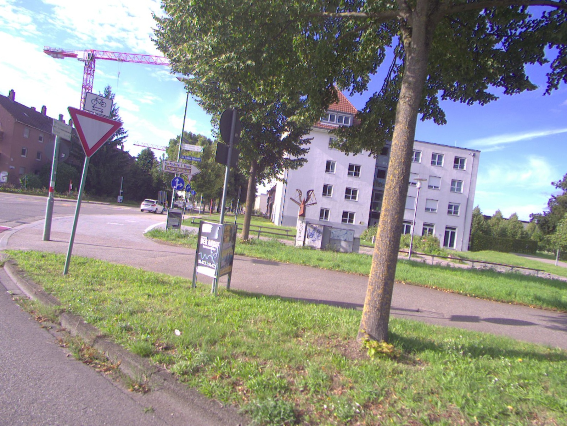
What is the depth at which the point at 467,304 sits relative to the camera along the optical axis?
798cm

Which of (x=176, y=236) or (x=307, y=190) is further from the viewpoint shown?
(x=307, y=190)

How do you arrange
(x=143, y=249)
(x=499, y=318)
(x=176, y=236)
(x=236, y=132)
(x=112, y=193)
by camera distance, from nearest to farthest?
(x=236, y=132)
(x=499, y=318)
(x=143, y=249)
(x=176, y=236)
(x=112, y=193)

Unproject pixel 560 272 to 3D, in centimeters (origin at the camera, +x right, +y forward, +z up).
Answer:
(2358, 2873, -486)

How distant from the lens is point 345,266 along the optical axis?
1116 cm

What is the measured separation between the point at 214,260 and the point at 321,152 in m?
36.0

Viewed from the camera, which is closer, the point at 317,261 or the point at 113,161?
the point at 317,261

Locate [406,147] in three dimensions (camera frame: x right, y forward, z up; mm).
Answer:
(1532, 4298, 778)

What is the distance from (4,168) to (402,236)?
60.9 meters

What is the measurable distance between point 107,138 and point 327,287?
5.36m

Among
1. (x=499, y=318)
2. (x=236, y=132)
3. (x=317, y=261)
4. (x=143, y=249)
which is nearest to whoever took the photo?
(x=236, y=132)

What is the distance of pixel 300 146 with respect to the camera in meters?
15.7

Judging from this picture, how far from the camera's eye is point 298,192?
40655 millimetres

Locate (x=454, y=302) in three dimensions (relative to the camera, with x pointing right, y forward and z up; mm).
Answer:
(4012, 8002, -2012)

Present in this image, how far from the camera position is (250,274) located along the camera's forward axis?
28.2 feet

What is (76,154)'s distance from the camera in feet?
196

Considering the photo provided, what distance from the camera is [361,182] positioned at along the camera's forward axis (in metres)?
41.1

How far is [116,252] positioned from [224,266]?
4.77m

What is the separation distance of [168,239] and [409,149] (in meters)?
11.6

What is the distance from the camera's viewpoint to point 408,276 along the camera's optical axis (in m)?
10.3

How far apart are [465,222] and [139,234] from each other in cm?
3896

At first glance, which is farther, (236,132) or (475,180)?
(475,180)

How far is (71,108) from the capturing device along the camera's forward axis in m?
5.99
